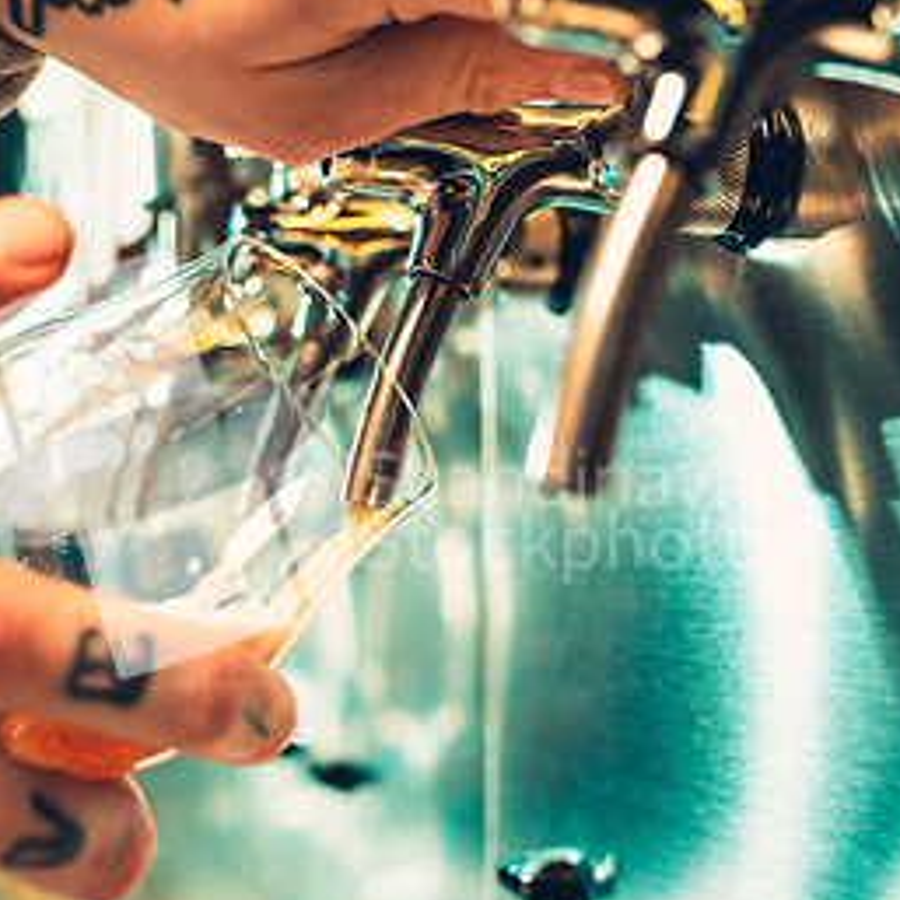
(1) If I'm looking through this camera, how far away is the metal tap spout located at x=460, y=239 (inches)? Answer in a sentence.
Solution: Its depth is about 11.2 in.
